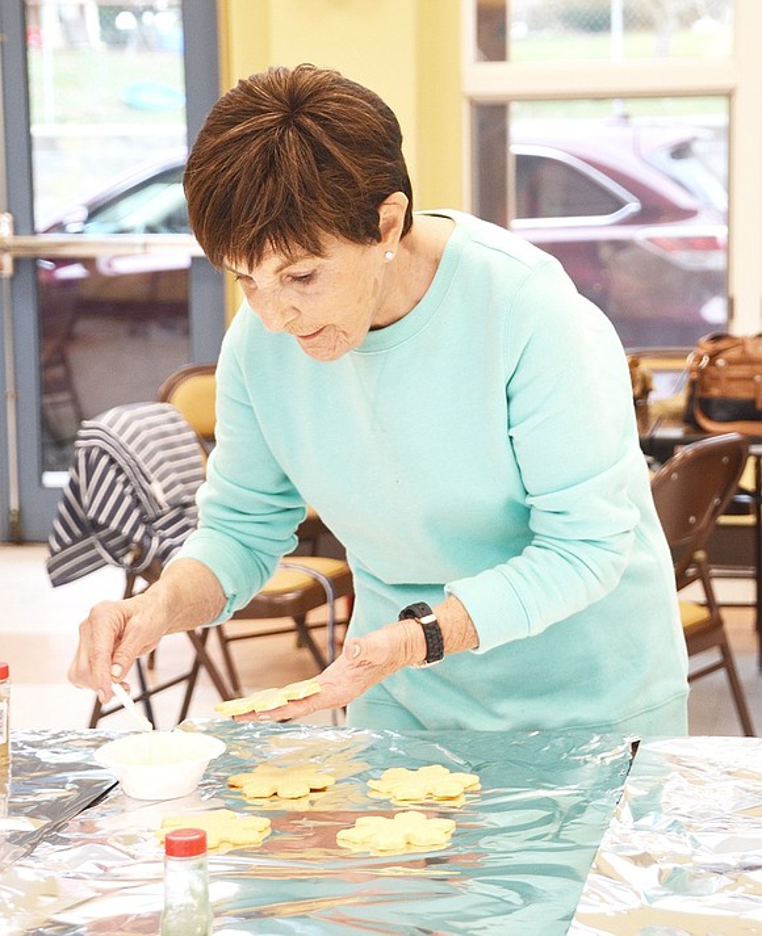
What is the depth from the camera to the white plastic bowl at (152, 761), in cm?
157.5
